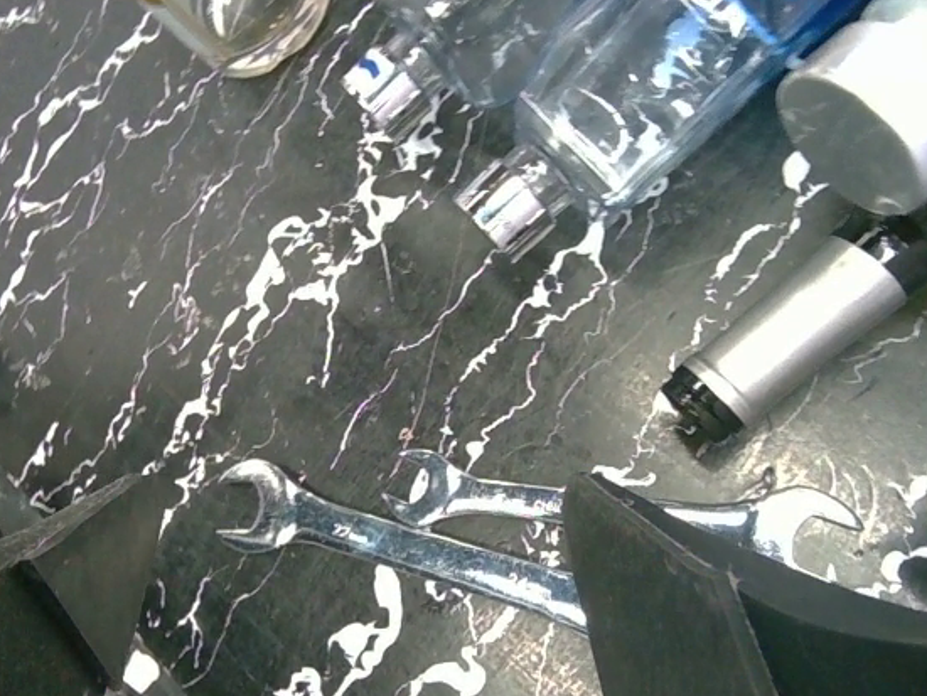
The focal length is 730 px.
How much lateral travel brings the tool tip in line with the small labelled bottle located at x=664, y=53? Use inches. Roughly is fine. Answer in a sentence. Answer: Measured sideways from the fingers, the position of the small labelled bottle located at x=664, y=53 is 4 in to the right.
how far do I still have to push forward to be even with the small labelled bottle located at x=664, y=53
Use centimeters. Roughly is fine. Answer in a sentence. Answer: Depth-wise, along the approach, the small labelled bottle located at x=664, y=53 lies in front of the fingers by 15 cm.
